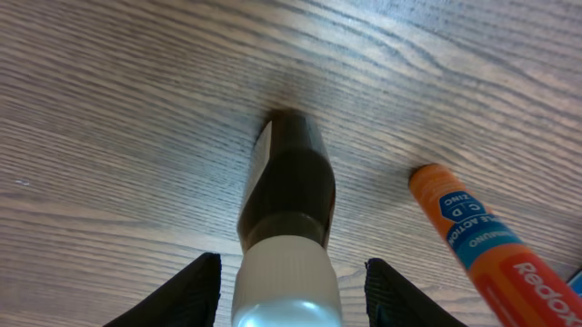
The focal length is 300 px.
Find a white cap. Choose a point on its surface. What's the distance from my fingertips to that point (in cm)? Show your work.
Where the fingertips would meet: pixel (289, 268), depth ≈ 9.5 cm
White cap: pixel (285, 287), depth ≈ 7.0 cm
Ahead = object depth - fingertip depth = 7.0 - 9.5 = -2.5 cm
Right of the fingertips ≈ -0.1 cm
Down from the fingertips ≈ -0.4 cm
Distance = √(ahead² + right² + down²) = √((-2.5)² + (-0.1)² + (-0.4)²) = 2.5 cm
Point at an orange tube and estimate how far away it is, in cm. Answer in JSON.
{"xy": [532, 300], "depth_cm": 10.5}
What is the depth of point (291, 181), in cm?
10.3
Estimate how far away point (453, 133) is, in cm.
17.1
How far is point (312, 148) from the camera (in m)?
0.120
